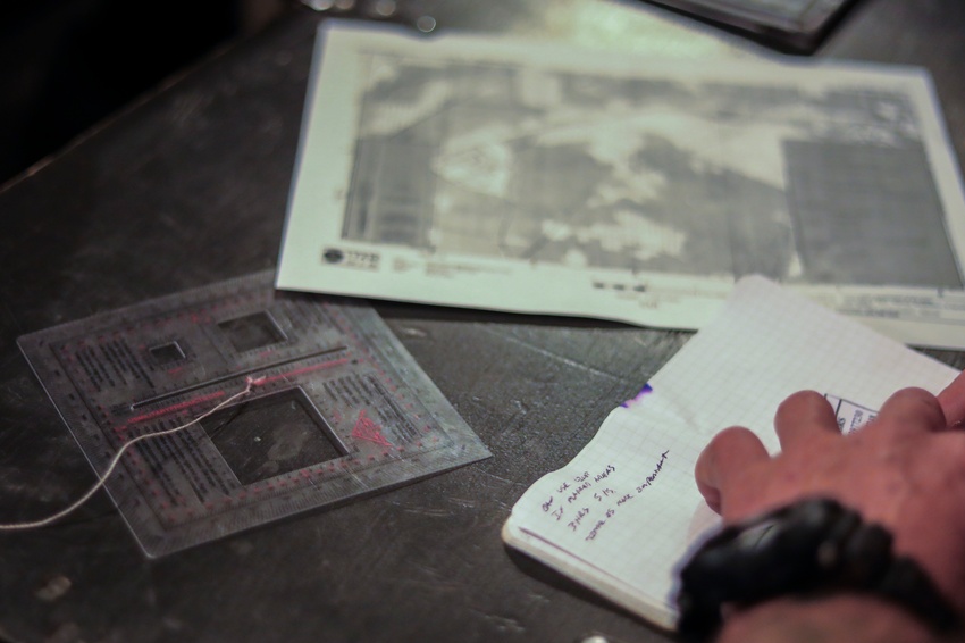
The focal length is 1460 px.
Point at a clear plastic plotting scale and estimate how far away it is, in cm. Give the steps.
Pixel: (261, 436)
Edges: (50, 395), (476, 436)
Apparent size = √((476 - 50)² + (436 - 395)²) = 428 px
Actual size ≈ 14.5 cm
Distance = focal length · actual size / apparent size = 1460 · 14.5 / 428 = 49.5 cm
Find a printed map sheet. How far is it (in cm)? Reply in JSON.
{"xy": [629, 186], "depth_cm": 59.9}
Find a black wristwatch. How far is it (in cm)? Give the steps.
Pixel: (803, 566)
Edges: (682, 568), (921, 568)
Apparent size = 921 - 682 = 239 px
Actual size ≈ 6.5 cm
Distance = focal length · actual size / apparent size = 1460 · 6.5 / 239 = 39.7 cm
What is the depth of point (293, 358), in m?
0.512
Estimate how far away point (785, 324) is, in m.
0.543
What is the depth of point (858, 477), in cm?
42.2
